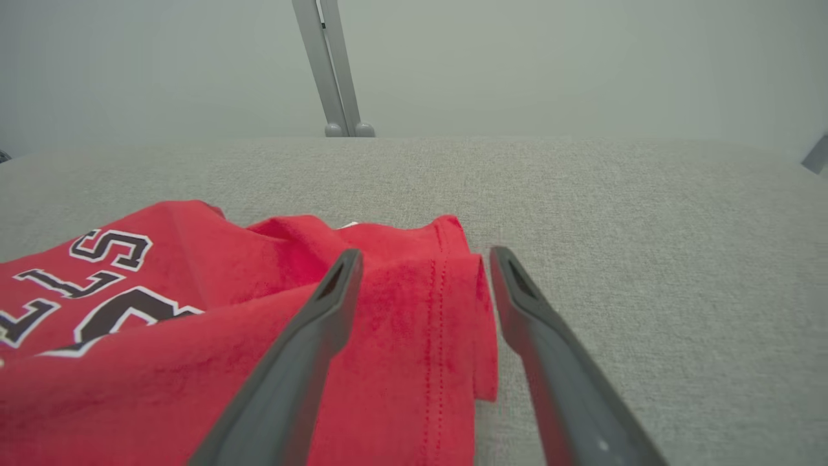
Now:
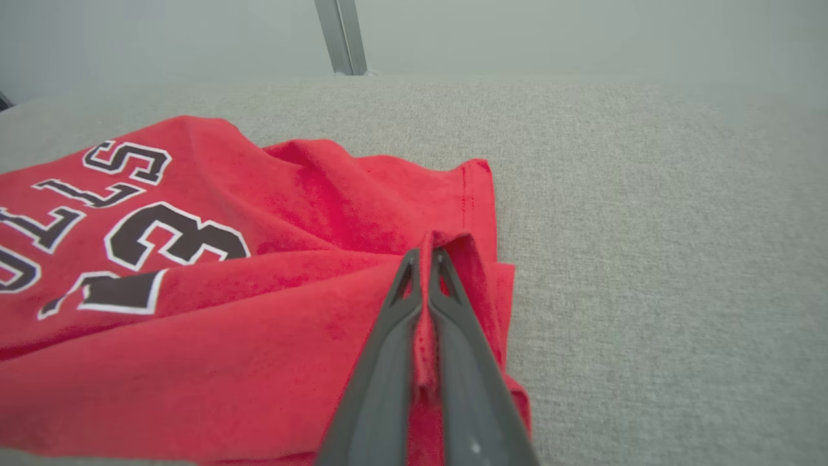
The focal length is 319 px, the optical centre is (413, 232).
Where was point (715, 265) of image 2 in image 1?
[728, 365]
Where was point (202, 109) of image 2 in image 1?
[194, 179]
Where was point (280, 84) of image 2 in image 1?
[274, 150]
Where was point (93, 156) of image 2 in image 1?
[79, 246]
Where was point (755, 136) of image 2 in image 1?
[751, 208]
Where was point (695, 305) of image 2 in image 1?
[713, 416]
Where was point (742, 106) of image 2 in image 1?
[734, 172]
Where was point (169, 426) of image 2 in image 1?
out of view
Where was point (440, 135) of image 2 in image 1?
[438, 213]
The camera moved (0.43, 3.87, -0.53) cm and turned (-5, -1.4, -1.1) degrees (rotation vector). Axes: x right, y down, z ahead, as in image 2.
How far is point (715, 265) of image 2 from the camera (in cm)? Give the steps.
Match in image 1: (728, 365)
Lens distortion: too large to triangulate
Estimated depth ~ 15.5 cm
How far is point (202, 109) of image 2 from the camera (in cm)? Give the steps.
Match in image 1: (194, 179)
Lens distortion: small
With the camera's turn undone = (194, 179) rotated by (5, 1.4, 1.1) degrees = (203, 147)
Shift in y = 147 - 109 = 38 px
Pixels from centre = 147 - 232 = -85 px
Depth = (focal length * move down - pixels from centre * move ahead) / shift = (319 * 3.87 - (-85) * (-0.53)) / 38 = (1234.53 - 45.05) / 38 = 1189.48 / 38 = 31.3 cm
